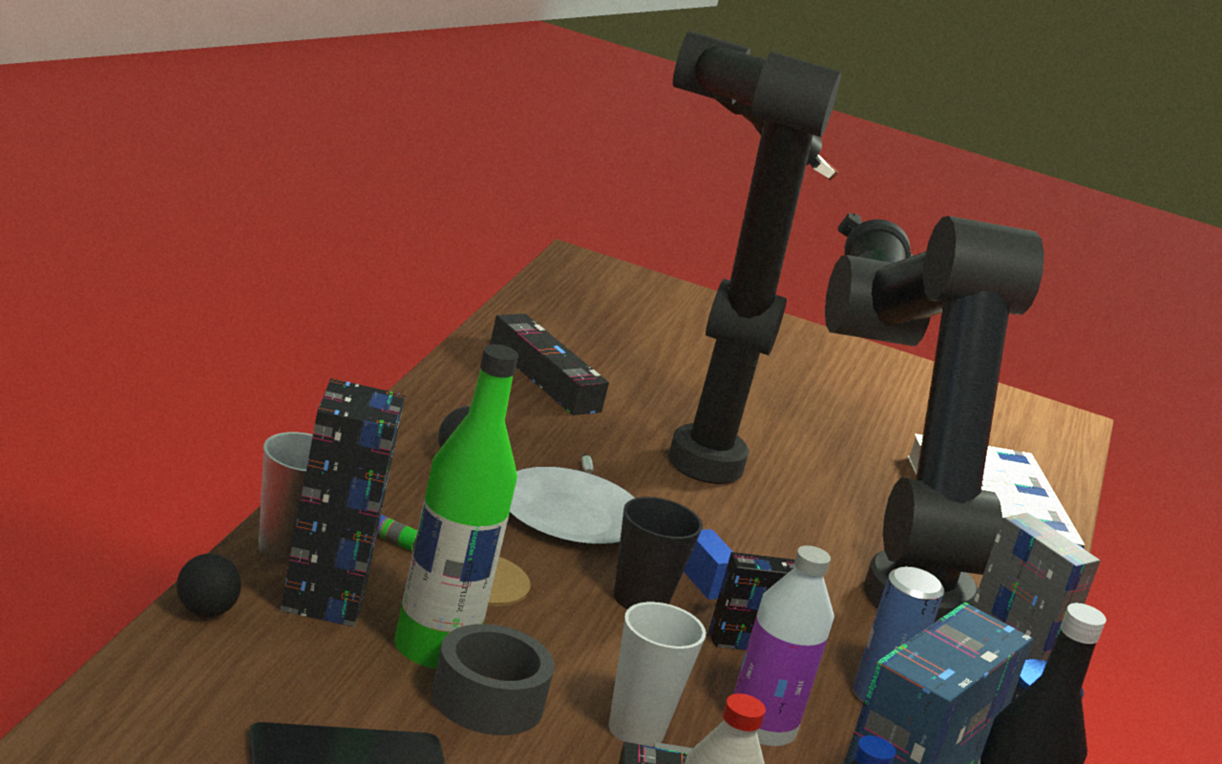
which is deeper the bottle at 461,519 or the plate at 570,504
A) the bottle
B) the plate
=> B) the plate
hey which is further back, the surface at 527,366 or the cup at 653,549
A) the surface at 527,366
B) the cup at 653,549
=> A) the surface at 527,366
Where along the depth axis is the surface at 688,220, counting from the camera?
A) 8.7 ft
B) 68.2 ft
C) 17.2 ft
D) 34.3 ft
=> C) 17.2 ft
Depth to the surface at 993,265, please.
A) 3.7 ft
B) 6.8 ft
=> B) 6.8 ft
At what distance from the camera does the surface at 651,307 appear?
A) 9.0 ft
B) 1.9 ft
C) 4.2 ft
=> A) 9.0 ft
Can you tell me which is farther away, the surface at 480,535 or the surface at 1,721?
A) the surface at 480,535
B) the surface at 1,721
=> B) the surface at 1,721
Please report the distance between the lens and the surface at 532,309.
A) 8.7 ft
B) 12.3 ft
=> A) 8.7 ft
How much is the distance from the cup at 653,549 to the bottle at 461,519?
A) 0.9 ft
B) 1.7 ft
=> A) 0.9 ft
